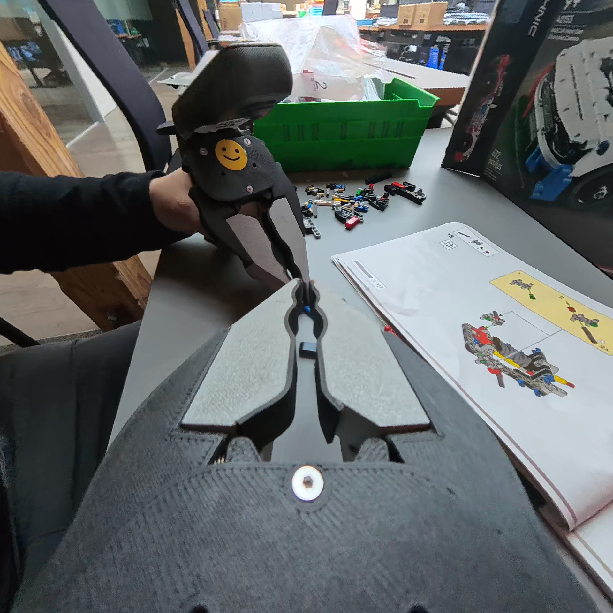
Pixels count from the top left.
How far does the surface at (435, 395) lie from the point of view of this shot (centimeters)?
7.2 centimeters
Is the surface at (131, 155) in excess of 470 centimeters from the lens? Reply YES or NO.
NO
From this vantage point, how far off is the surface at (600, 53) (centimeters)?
27.2 centimeters
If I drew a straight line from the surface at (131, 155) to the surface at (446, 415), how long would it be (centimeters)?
336.1 centimeters
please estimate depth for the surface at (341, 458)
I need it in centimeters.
16.6 centimeters
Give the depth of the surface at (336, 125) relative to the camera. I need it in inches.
16.0 inches
